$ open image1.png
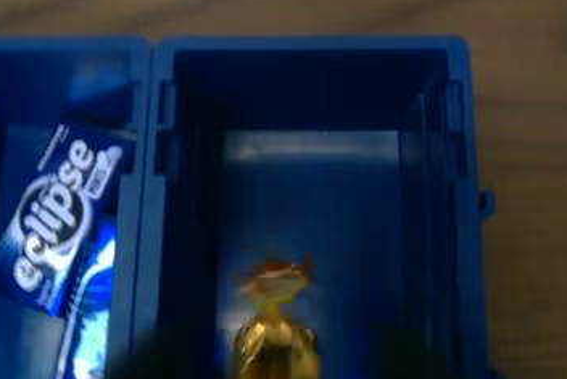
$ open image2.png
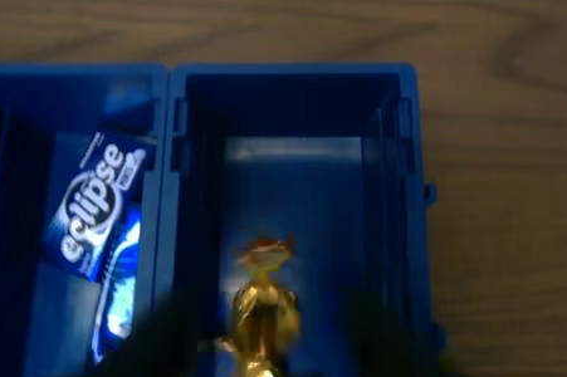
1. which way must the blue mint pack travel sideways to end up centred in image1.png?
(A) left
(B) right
(B)
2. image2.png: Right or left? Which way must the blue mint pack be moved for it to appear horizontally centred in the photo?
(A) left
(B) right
(B)
